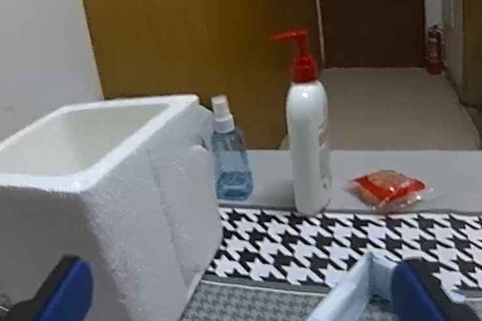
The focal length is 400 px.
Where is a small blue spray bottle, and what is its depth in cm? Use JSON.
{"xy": [234, 181], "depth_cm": 49.4}
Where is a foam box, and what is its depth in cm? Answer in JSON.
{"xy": [111, 184], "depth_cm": 23.8}
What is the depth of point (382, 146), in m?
2.223
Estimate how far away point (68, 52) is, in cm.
152.3
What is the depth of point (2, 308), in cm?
34.6
